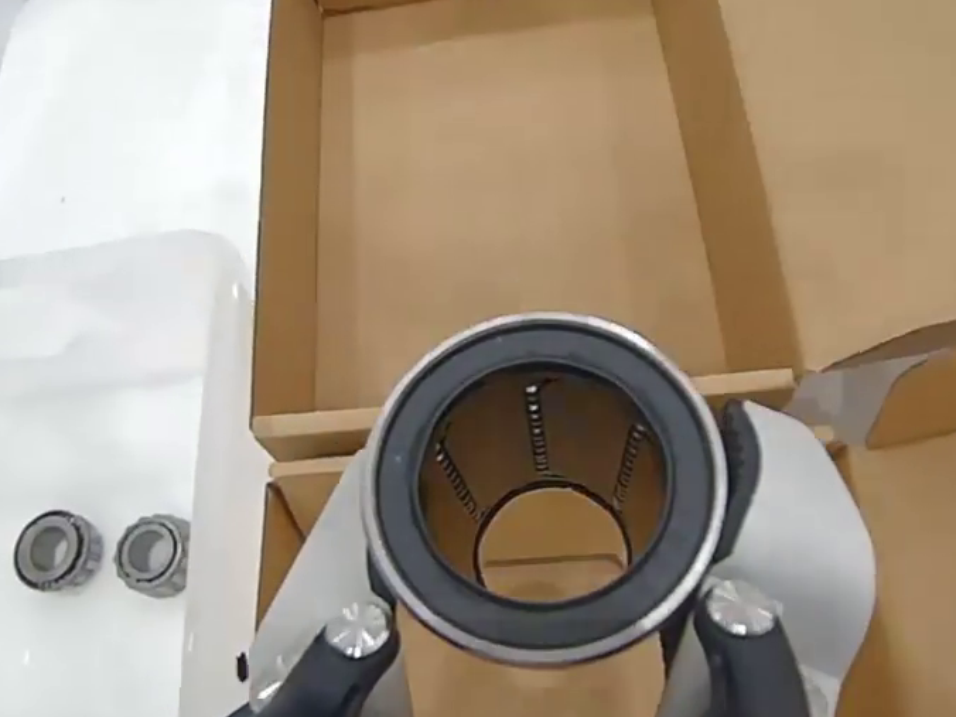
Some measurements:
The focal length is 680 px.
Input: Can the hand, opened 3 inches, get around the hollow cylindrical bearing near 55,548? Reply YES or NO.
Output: YES
